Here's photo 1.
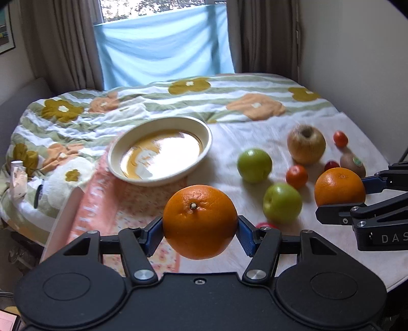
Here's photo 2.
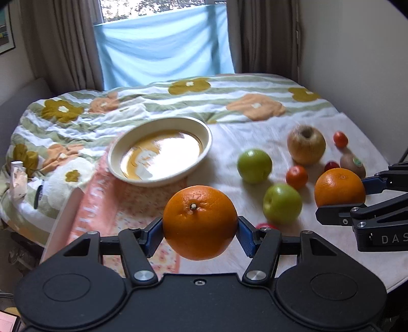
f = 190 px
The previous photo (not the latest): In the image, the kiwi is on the right.
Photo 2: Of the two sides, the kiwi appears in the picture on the right.
